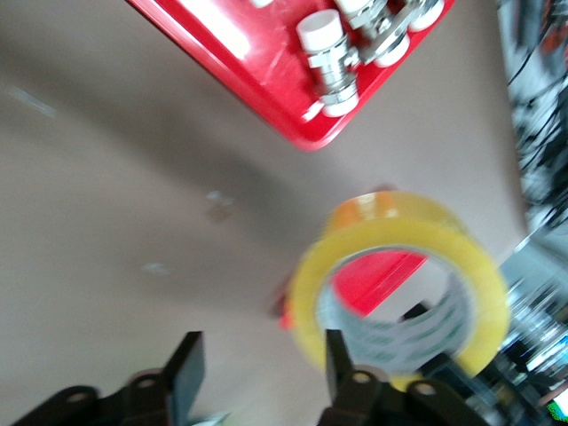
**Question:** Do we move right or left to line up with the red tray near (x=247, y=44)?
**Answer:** left

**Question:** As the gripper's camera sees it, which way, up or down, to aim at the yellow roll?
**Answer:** up

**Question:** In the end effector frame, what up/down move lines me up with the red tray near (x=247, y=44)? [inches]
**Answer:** 8.5 in up

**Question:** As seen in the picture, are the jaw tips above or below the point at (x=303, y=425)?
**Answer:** above

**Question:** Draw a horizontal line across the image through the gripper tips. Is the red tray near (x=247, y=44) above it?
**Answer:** yes

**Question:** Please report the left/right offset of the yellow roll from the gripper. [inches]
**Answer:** 2.7 in right

